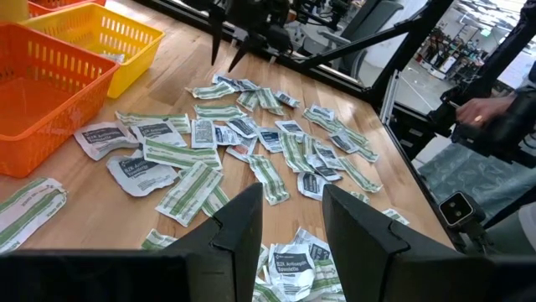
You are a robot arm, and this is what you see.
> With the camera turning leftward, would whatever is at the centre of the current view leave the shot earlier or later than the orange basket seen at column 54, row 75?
earlier
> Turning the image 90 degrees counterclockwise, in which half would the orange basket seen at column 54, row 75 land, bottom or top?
bottom
